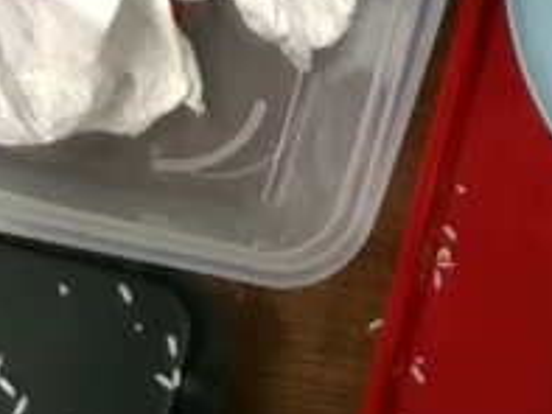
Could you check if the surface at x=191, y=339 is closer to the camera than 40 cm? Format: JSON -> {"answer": true}
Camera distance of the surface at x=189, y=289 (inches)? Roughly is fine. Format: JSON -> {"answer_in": 11}
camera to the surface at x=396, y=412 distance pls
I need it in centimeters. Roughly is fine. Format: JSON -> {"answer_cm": 29}
